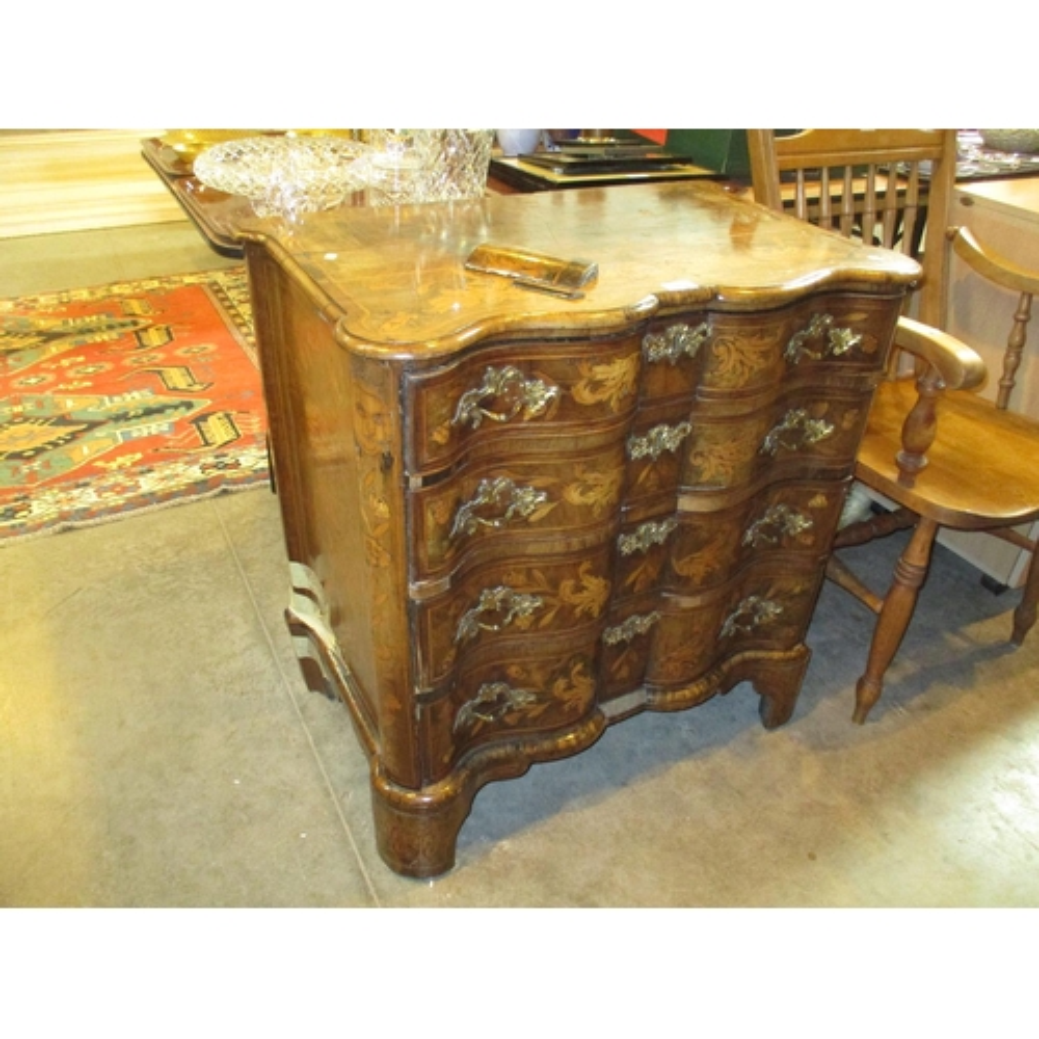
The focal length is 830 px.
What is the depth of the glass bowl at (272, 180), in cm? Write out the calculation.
Opposite edges: (194, 175), (369, 175)
True span ≈ 39.4 cm
Apparent span = 369 − 194 = 175 px
Distance from the camera = focal length × true span / apparent span = 830 × 39.4 / 175 = 186.9 cm
